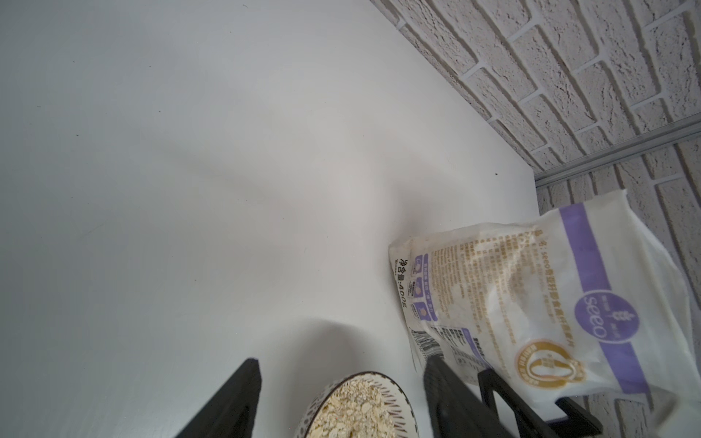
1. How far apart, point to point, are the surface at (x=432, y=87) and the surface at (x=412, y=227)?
Somewhere around 29.4 cm.
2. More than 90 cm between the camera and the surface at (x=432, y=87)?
no
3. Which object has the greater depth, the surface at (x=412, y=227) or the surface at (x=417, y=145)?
The surface at (x=417, y=145) is farther.
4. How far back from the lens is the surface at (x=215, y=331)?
That's 19.0 cm.
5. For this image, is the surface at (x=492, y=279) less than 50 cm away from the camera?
yes
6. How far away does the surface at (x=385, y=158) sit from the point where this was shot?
34.6 cm, roughly.
